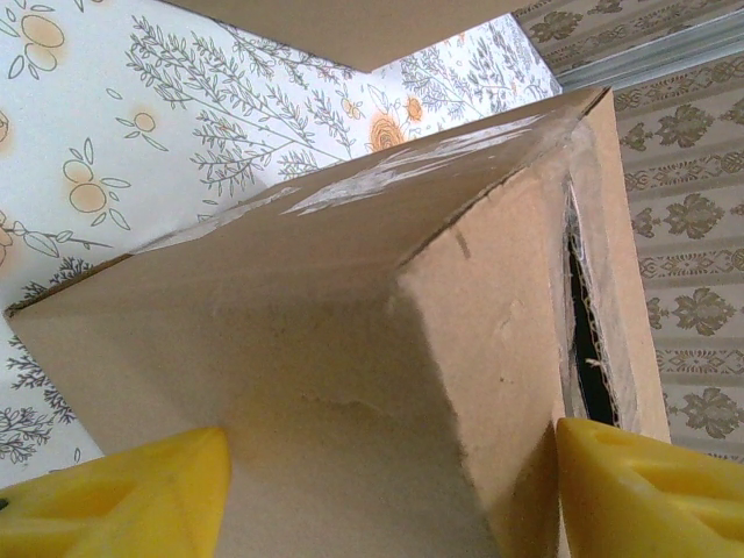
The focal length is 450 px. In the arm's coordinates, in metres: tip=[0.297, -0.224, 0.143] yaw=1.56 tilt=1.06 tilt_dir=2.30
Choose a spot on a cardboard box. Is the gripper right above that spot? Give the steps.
Cardboard box: at (367, 320)
Spot straight below the gripper: (384, 445)
Offset right in the image ≈ -0.035 m
Offset up in the image ≈ 0.023 m
Image right, in the arm's axes = (cos(yaw), sin(yaw)) = (cos(1.56), sin(1.56)) = (0.011, 1.000)
Image up, in the arm's axes = (-sin(yaw), cos(yaw)) = (-1.000, 0.011)
Move = offset right × image right + offset up × image up = -0.035 × (0.011, 1.000) + 0.023 × (-1.000, 0.011) = (-0.023, -0.035) m
Goal = tip + move = (0.297, -0.224) + (-0.023, -0.035) = (0.274, -0.259) m
Distance to move = √((-0.023)² + (-0.035)²) = 0.042 m
Lined up (within 0.02 m)? 0.042 ≥ 0.02, so no
